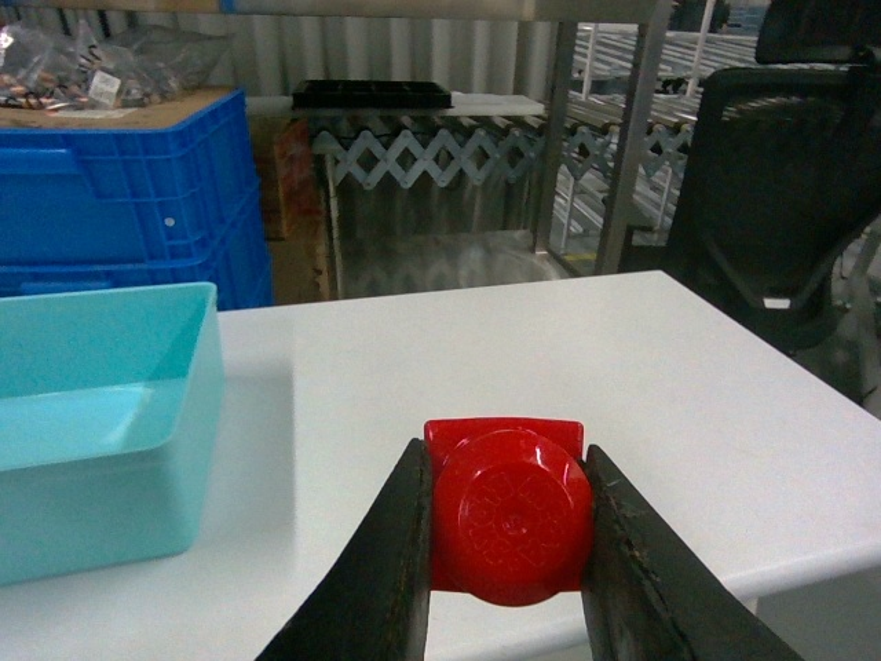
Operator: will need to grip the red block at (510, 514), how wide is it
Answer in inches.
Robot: 1
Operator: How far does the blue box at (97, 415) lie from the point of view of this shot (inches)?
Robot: 20
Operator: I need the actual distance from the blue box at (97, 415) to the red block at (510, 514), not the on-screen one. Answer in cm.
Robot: 54
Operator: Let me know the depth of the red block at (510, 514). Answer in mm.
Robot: 84
